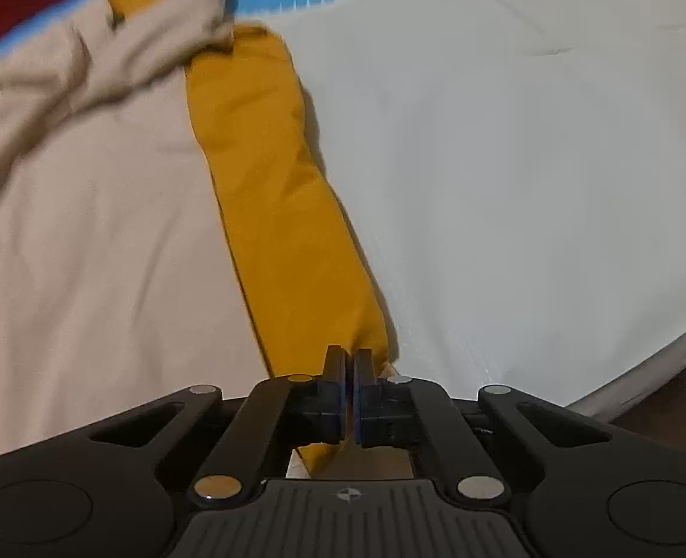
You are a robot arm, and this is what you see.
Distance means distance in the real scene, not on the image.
direct distance point <81, 86>–point <482, 332>: 39 cm.
depth diff point <81, 86> - point <482, 332>: 15 cm.
point <442, 224> depth estimate: 21 cm.
camera range to point <429, 506>: 5 cm.
